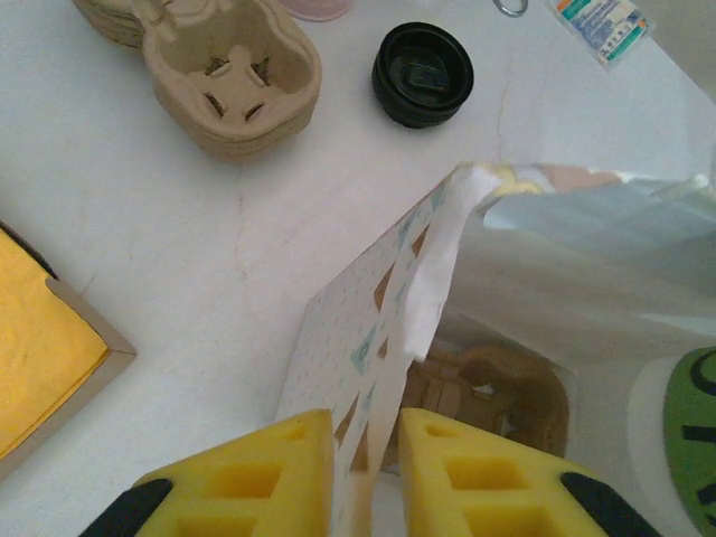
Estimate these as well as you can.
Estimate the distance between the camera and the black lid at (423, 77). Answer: 40.3 centimeters
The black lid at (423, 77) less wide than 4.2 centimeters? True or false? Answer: false
